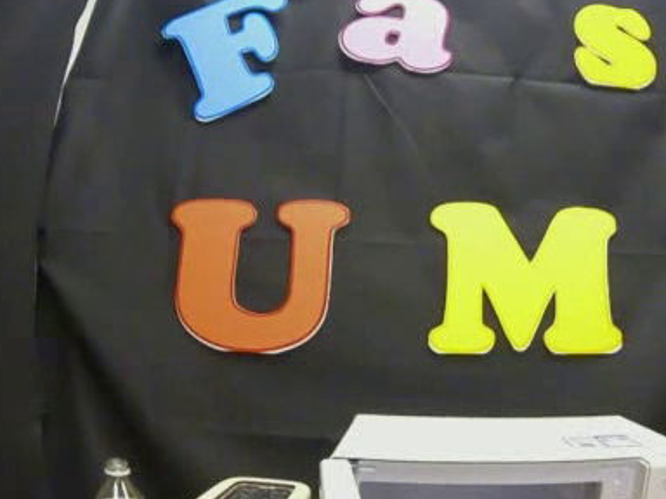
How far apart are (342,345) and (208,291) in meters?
0.246

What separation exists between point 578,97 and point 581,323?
48.3 centimetres

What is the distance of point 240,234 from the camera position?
0.933 metres

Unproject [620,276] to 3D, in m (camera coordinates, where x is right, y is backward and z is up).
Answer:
(0.483, -0.847, -0.043)

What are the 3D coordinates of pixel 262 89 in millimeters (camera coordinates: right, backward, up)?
(-136, -1008, 346)

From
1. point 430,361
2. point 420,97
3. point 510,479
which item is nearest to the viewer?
point 510,479

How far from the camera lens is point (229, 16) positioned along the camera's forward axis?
41.63 inches

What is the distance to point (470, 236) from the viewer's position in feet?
2.949

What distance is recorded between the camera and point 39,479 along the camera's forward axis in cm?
80.3

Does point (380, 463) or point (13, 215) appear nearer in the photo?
point (380, 463)

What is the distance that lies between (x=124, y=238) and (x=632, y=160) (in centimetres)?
93.3

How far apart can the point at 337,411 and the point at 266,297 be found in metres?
0.240

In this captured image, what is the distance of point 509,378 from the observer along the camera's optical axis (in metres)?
0.825

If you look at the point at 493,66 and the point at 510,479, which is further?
the point at 493,66

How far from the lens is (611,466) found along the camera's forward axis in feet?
1.485

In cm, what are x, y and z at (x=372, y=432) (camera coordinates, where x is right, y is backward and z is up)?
(4.3, -60.9, -24.0)

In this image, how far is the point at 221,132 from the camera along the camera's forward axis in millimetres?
989

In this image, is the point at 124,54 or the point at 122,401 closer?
the point at 122,401

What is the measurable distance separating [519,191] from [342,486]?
2.232 feet

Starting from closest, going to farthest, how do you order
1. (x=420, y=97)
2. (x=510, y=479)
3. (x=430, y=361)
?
1. (x=510, y=479)
2. (x=430, y=361)
3. (x=420, y=97)

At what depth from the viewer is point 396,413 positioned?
0.833 metres

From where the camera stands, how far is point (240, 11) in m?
1.054

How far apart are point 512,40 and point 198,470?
3.498 feet
